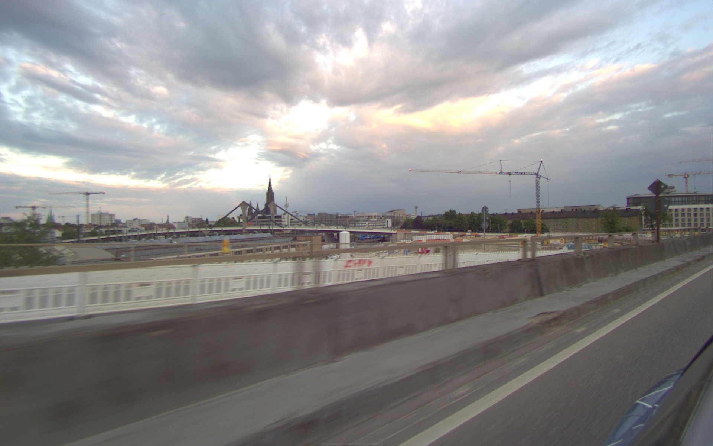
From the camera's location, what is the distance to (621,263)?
9.31 m

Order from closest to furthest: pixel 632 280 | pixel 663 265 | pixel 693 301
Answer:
pixel 693 301
pixel 632 280
pixel 663 265

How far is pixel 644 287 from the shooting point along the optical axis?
8028mm

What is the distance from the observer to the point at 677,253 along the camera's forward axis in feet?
43.8

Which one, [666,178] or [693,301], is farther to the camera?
[666,178]

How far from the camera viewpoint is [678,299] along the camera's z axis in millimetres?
6850

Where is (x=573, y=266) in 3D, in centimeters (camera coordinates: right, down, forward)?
(444, 92, 738)

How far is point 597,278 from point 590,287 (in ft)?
4.10

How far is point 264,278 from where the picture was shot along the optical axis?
10.1 m

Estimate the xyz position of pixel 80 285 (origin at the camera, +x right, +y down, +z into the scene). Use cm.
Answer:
(-540, 129, 733)

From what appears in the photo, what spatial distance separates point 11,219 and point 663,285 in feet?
197

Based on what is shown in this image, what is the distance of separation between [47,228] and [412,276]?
164ft

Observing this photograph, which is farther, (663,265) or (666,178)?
(666,178)

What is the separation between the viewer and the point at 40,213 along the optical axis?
4598 centimetres

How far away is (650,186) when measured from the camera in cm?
1271

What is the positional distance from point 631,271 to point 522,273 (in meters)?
5.45

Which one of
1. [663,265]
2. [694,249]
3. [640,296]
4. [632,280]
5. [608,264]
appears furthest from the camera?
[694,249]

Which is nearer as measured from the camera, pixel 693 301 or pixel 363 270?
pixel 693 301

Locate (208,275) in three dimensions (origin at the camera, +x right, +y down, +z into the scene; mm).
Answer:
(-3487, 1324, 8996)

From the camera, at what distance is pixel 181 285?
8.60 m

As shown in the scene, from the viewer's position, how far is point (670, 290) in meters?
7.80

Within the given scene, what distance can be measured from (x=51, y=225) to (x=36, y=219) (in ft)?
5.75

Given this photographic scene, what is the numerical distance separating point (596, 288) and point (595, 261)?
1.50m
